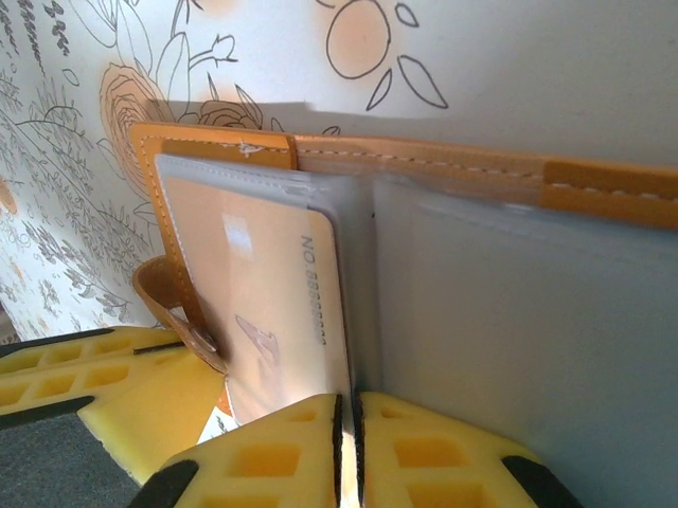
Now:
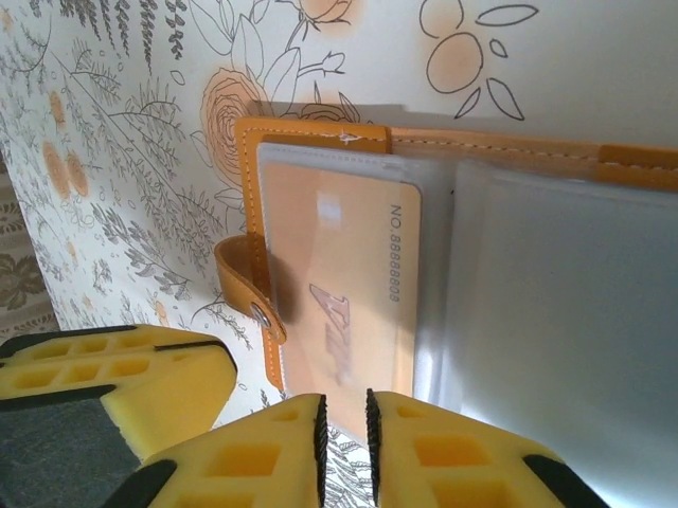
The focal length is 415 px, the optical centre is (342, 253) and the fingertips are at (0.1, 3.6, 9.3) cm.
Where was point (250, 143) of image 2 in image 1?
[149, 154]
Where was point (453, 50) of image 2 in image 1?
[354, 21]
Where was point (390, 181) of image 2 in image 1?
[296, 207]
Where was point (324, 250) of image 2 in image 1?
[242, 280]
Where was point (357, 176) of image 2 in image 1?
[261, 199]
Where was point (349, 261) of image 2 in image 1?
[268, 296]
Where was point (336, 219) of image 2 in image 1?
[247, 248]
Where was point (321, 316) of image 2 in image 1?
[252, 350]
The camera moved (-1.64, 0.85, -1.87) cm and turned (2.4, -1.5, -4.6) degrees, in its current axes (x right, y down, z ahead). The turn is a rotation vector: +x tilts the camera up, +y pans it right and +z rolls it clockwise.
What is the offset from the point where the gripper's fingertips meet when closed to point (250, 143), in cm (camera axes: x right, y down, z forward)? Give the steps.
Match in image 1: (149, 154)
Lens distortion: small
Corrected for the turn = (149, 154) rotated by (-2.4, 1.5, 4.6) degrees = (171, 159)
Disparity in x = 171 - 250 = -79 px
Pixels from centre = 171 - 342 = -171 px
Depth = (focal length * move right - pixels from centre * move ahead) / disparity = (415 * (-1.64) - (-171) * (-1.87)) / (-79) = (-680.6 - 319.77) / (-79) = -1000.37 / (-79) = 12.7 cm
Right of the camera = (x - centre x) * depth / focal length = (250 - 342) * 12.7 / 415 = -2.8 cm
Down from the camera = (y - centre y) * depth / focal length = (143 - 253) * 12.7 / 415 = -3.4 cm
Offset = (right, down, depth) - fingertips = (-2.8, -3.4, 12.7) - (0.1, 3.6, 9.3) = (-2.9, -7.0, 3.4) cm
Between the fingers? no
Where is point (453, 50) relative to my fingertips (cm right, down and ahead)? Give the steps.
Match in image 1: (354, 21)
Lens distortion: small
Corrected for the turn = (354, 21) rotated by (-2.4, 1.5, 4.6) degrees = (382, 45)
Disparity in x = 382 - 453 = -71 px
Pixels from centre = 382 - 342 = 40 px
Depth = (focal length * move right - pixels from centre * move ahead) / disparity = (415 * (-1.64) - 40 * (-1.87)) / (-71) = (-680.6 - (-74.8)) / (-71) = -605.8 / (-71) = 8.5 cm
Right of the camera = (x - centre x) * depth / focal length = (453 - 342) * 8.5 / 415 = 2.3 cm
Down from the camera = (y - centre y) * depth / focal length = (50 - 253) * 8.5 / 415 = -4.2 cm
Offset = (right, down, depth) - fingertips = (2.3, -4.2, 8.5) - (0.1, 3.6, 9.3) = (2.2, -7.8, -0.8) cm
Between the fingers? no
